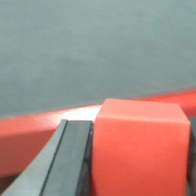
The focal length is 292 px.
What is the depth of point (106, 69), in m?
0.527
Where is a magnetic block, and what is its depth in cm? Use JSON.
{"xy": [141, 150], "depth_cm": 9.7}
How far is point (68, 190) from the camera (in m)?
0.075
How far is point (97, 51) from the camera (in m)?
0.573
